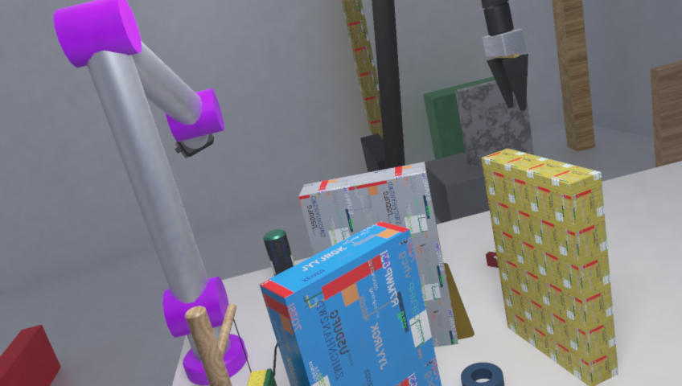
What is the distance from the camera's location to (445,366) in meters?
0.937

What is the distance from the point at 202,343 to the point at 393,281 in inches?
10.26

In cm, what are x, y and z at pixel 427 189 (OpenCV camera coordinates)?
(13.5, -0.6, 89.3)

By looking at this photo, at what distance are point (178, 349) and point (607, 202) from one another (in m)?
1.978

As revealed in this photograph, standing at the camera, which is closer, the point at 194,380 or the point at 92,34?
the point at 92,34

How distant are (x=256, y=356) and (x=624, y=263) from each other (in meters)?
0.730

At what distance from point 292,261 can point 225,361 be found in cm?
33.3

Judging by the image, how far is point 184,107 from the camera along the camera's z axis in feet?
3.584

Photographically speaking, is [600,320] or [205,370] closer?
[205,370]

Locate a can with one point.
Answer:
(278, 251)

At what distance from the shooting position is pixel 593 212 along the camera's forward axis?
74.4 centimetres

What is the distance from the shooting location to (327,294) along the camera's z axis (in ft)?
2.204

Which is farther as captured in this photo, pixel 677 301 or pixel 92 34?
pixel 677 301

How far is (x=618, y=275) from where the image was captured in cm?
107.1

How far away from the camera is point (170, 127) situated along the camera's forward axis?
3.760 feet

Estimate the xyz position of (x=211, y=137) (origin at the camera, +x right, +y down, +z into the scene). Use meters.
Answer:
(-0.298, -0.129, 1.322)

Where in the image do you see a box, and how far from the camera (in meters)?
(554, 260), 0.801 meters

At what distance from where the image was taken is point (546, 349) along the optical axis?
0.898 metres

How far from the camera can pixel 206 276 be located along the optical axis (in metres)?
1.028
